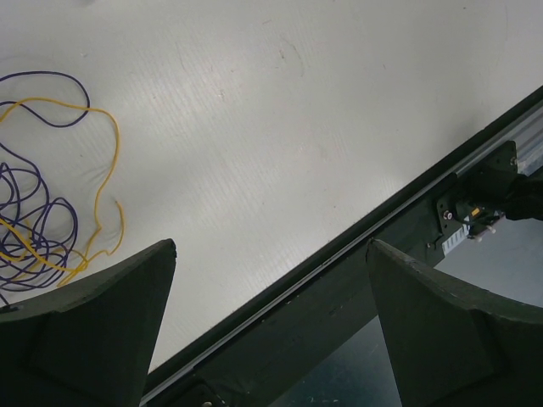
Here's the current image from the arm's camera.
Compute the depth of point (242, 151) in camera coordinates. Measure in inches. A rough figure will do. 14 in, roughly.
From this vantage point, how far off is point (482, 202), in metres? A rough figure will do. About 0.51 m.
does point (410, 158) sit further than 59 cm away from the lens no
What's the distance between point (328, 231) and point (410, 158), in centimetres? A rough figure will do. The distance is about 16 cm.
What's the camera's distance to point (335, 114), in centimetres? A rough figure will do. Close to 39 cm.
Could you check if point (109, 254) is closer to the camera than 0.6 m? yes
